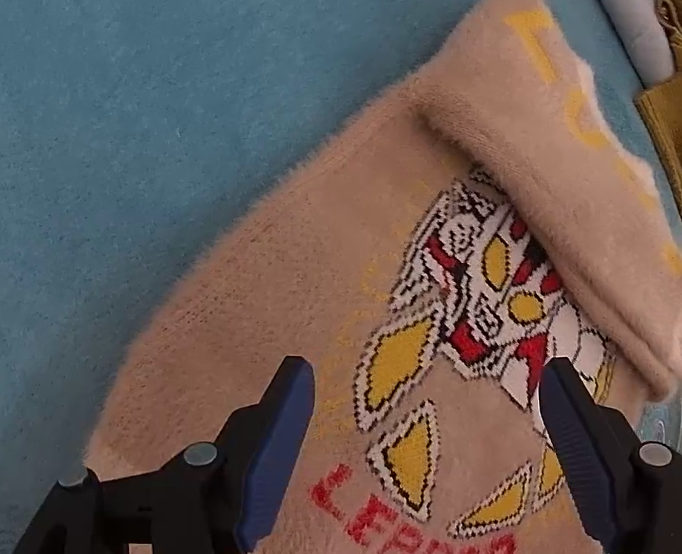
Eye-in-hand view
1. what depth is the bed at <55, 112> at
roughly 16 centimeters
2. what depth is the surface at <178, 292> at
roughly 18 centimeters
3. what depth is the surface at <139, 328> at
roughly 17 centimeters
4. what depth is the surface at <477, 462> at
roughly 23 centimeters
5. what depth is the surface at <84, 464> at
roughly 15 centimeters
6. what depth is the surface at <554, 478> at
roughly 25 centimeters
